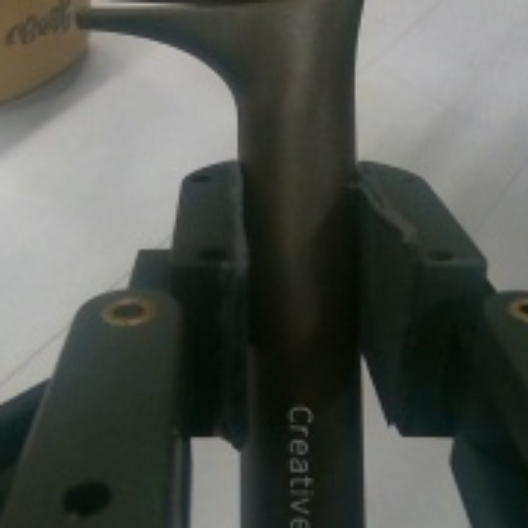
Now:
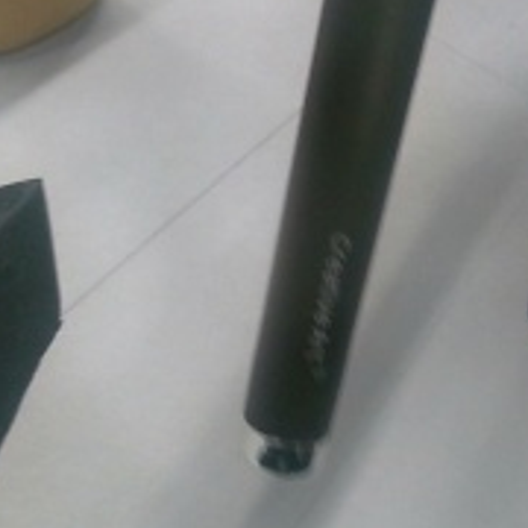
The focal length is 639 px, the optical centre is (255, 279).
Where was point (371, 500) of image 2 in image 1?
hidden
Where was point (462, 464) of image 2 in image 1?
[416, 470]
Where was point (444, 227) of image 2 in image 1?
hidden
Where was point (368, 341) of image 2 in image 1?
hidden
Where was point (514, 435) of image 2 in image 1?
hidden
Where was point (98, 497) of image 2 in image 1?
hidden
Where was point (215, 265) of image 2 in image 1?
hidden
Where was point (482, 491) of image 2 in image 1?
[435, 494]
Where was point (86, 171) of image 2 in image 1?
[74, 210]
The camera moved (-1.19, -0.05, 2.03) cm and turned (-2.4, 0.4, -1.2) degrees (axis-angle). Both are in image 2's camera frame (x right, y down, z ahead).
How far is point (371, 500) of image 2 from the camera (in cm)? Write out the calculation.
Same point in image 1: hidden, so can't triangulate
Depth ≈ 17.9 cm
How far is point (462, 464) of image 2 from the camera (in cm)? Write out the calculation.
Same point in image 1: (416, 470)
Lens distortion: small
With the camera's turn undone = (416, 470) rotated by (2.4, -0.4, 1.2) degrees = (406, 444)
Shift in x = 406 − 462 = -56 px
Pixels from centre = 406 − 255 = 151 px
Depth = (focal length × move right − pixels from centre × move ahead) / shift = (639 × (-1.19) − 151 × 2.03) / (-56) = (-760.41 − 306.53) / (-56) = -1066.94 / (-56) = 19.1 cm
